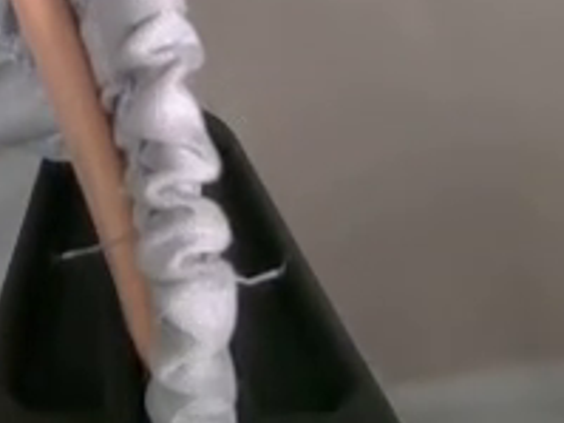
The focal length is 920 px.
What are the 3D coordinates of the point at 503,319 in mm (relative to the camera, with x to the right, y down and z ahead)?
(251, 125, 1183)

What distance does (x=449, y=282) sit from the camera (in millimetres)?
1220

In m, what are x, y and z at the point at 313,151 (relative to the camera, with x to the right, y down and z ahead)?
(0.037, -0.086, 1.331)

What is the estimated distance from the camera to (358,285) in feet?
4.24

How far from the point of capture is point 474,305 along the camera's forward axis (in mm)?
1202

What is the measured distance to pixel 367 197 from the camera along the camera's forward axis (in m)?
1.28

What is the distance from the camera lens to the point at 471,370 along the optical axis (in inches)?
47.58

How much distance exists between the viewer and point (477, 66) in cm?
119.2

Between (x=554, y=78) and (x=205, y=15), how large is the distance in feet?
1.74

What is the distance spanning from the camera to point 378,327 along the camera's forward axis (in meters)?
1.28

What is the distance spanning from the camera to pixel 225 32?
1417 mm

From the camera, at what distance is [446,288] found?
48.13 inches

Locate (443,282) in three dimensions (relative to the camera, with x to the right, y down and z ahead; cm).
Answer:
(19.1, 8.6, 122.5)
